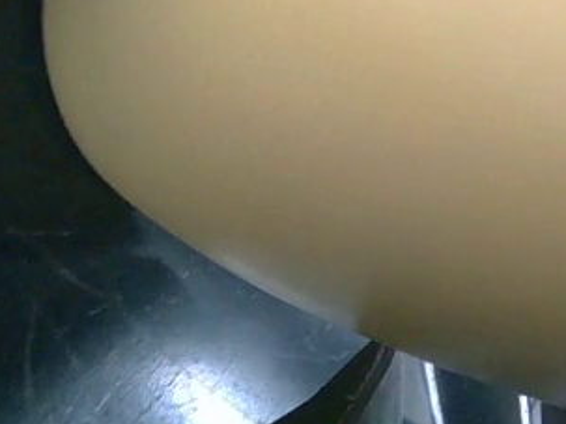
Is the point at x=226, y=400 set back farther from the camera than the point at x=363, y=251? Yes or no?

Yes

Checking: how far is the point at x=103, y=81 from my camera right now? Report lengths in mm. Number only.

100

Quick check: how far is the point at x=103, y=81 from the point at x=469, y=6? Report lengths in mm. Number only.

47

